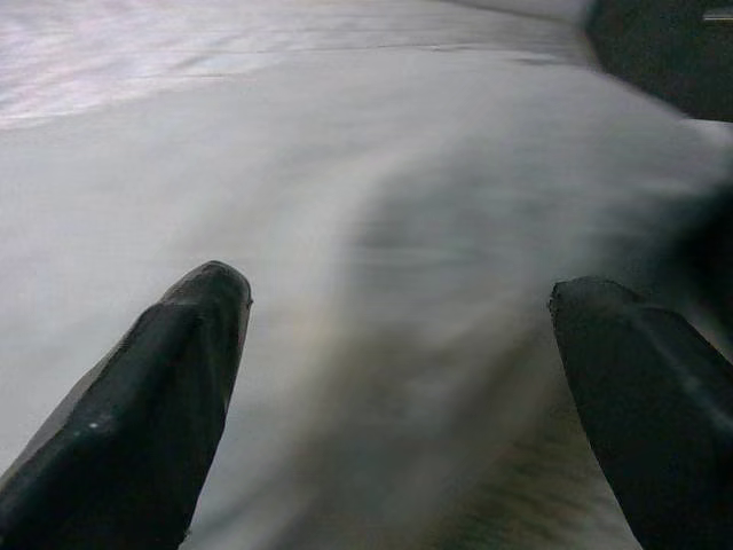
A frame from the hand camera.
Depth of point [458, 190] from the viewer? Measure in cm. 20.1 centimetres.
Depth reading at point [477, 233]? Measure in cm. 19.3 centimetres.
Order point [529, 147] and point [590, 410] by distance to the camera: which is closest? Point [590, 410].
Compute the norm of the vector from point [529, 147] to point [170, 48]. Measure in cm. 65.7 centimetres.
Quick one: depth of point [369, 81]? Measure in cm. 25.0 centimetres.
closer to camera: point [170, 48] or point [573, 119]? Point [573, 119].
